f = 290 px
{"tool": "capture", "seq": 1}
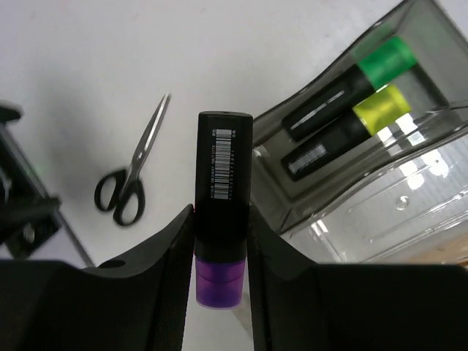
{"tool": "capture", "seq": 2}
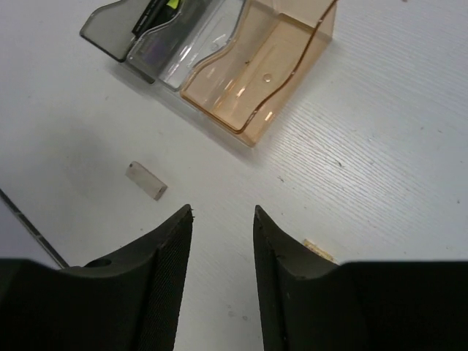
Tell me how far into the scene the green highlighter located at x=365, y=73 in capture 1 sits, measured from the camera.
~21.4 centimetres

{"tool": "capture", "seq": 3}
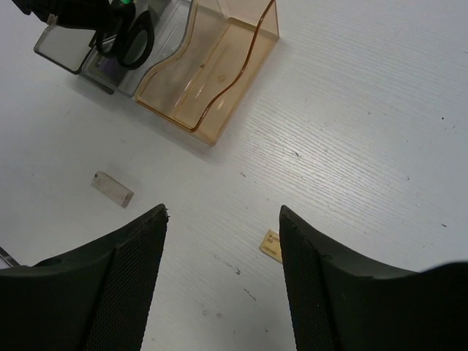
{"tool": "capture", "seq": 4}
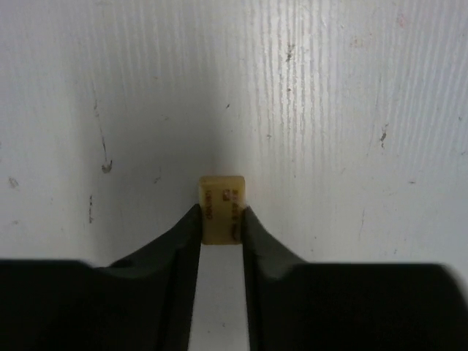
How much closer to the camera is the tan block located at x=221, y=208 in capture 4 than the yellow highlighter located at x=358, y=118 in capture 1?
8.6 centimetres

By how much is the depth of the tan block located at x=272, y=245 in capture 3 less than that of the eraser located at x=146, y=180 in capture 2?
4.8 centimetres

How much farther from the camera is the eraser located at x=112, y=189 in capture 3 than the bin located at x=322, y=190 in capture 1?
8.9 centimetres

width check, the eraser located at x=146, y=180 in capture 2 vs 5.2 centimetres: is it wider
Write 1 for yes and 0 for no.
0

